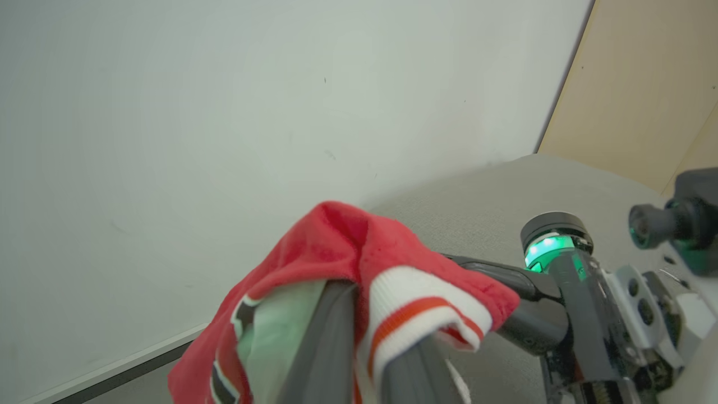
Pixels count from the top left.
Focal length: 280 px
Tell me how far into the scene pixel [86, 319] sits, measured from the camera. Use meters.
0.462 metres
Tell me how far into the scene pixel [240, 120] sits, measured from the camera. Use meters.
0.500 metres
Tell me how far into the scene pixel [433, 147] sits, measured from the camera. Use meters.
0.930 metres
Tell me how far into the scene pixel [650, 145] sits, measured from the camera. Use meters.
1.003 metres
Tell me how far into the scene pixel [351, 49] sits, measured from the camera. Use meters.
0.583 metres
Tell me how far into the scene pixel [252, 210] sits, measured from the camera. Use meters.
0.592 metres
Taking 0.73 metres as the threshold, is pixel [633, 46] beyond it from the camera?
yes
